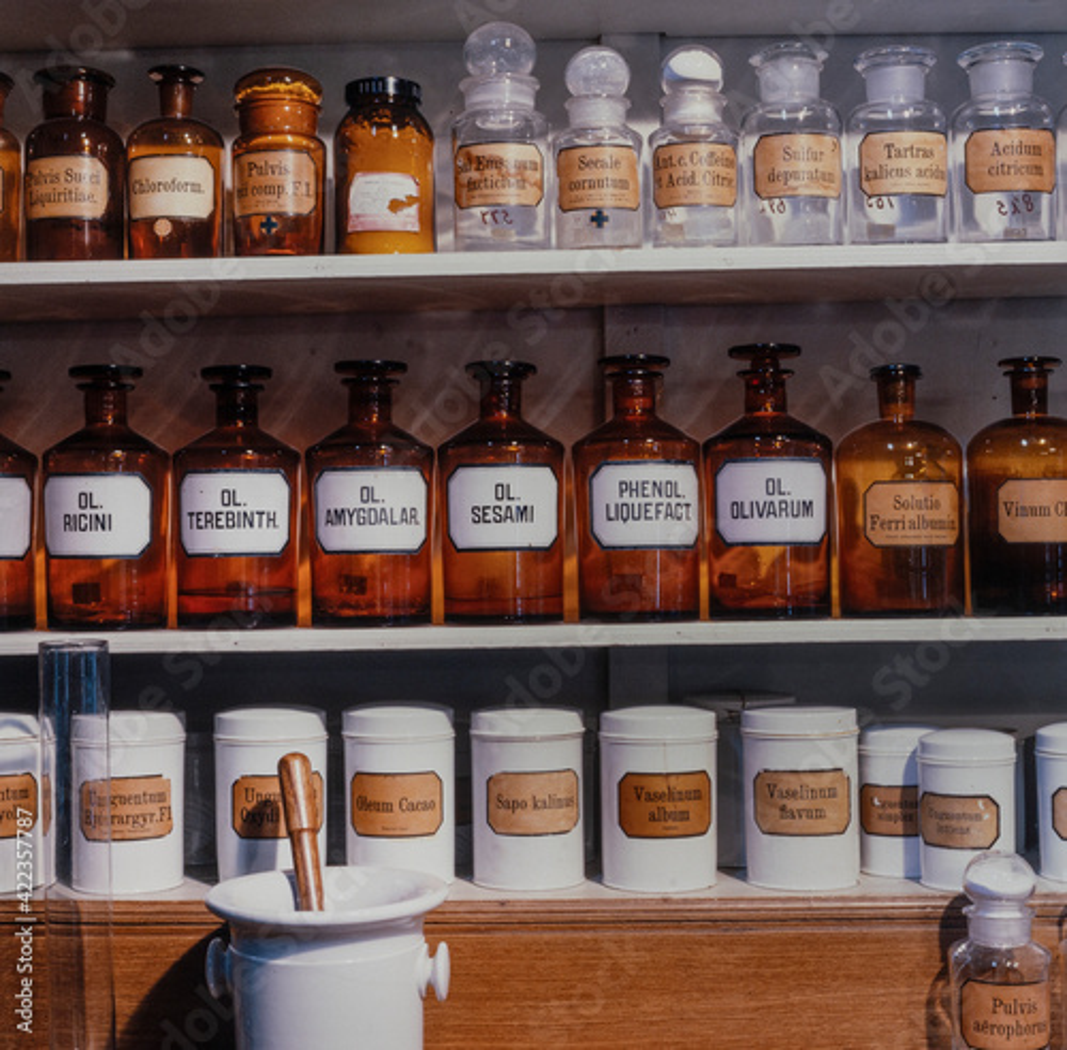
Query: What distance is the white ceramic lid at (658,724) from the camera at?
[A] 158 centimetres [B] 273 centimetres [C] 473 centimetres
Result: A
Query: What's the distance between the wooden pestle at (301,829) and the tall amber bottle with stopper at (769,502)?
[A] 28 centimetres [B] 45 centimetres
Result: B
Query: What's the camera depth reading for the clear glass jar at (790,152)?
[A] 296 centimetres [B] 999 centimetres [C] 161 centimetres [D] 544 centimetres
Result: C
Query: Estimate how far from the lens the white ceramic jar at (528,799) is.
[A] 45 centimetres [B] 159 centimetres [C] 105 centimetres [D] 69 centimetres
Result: B
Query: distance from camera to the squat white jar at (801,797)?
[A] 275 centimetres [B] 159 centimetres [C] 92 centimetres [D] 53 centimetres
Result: B
